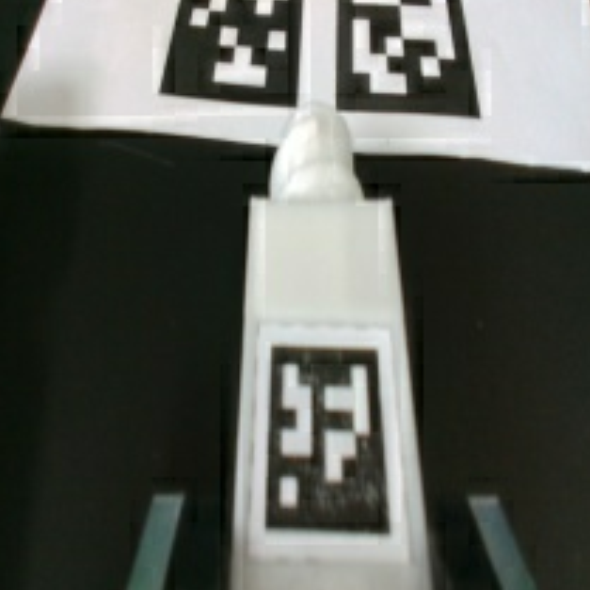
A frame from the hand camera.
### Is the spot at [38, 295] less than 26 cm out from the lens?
yes

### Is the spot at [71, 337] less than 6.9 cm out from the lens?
no

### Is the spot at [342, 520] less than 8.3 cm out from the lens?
yes

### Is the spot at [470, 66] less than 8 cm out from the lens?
no

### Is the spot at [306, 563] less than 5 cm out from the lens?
no

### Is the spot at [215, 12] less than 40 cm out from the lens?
yes

